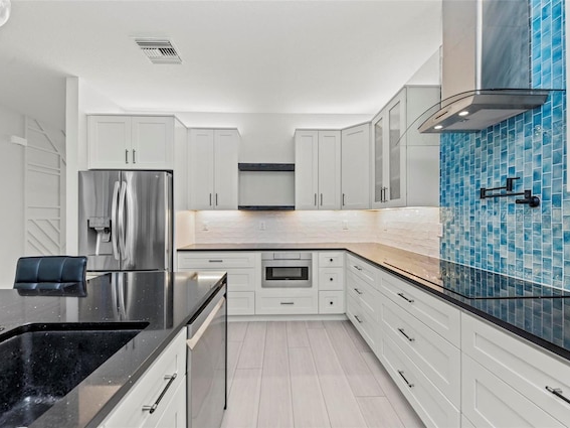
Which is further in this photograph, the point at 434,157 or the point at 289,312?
the point at 289,312

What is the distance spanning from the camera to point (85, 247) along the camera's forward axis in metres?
3.17

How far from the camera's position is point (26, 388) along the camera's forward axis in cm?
94

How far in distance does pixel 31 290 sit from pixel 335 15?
2590 millimetres

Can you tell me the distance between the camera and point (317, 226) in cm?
432

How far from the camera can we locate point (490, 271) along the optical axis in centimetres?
201

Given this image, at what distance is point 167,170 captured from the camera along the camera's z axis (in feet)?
11.2

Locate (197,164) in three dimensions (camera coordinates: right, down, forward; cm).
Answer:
(-113, -64, 385)

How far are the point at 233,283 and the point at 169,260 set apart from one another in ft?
2.63

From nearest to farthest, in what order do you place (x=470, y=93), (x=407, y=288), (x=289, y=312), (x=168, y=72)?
(x=470, y=93), (x=407, y=288), (x=168, y=72), (x=289, y=312)

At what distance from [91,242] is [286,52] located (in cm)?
275

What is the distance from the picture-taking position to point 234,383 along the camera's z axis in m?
2.34

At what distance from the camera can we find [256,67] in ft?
9.74

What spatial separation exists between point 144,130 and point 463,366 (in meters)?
3.55

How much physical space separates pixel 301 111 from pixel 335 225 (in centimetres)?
169

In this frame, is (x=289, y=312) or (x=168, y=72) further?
(x=289, y=312)

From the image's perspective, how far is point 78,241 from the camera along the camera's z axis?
10.4ft

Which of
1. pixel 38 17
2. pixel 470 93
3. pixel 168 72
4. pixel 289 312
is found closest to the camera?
pixel 470 93

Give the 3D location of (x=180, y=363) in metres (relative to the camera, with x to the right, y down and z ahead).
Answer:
(-0.38, 0.55, 1.10)

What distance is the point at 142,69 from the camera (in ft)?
9.94

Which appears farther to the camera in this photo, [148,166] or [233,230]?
[233,230]

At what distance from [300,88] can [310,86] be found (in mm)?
124

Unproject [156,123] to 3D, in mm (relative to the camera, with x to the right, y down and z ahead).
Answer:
(-1463, -1028, 3396)
